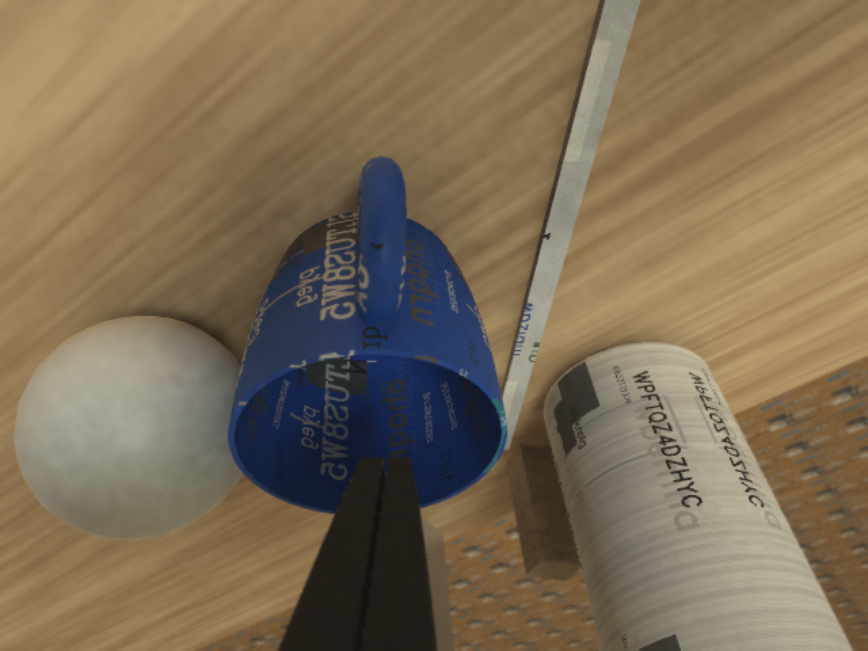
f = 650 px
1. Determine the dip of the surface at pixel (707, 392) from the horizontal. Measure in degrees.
89
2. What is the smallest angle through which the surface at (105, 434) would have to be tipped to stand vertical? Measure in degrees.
40
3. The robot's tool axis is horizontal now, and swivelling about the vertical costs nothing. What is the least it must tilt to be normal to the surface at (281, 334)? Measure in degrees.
1
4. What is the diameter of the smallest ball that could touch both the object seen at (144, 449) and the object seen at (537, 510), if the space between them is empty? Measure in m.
0.113
